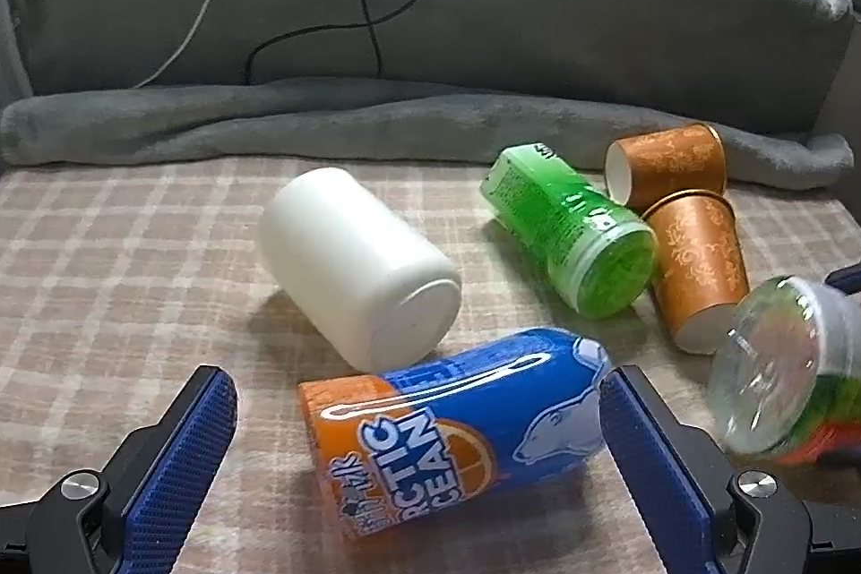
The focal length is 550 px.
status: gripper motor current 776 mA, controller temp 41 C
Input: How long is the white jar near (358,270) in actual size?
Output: about 0.115 metres
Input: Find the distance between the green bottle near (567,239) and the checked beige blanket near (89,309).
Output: about 0.286 metres
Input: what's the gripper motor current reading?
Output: 776 mA
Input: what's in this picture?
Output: A two-jaw gripper faces several containers lying on a checked cloth, including a white one, a green one, a blue and orange one and two brown patterned cups, with grey fabric behind.
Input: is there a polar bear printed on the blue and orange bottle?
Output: Yes, there is
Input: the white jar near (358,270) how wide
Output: about 0.067 metres
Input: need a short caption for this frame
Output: Bottles and paper cups on checked cloth
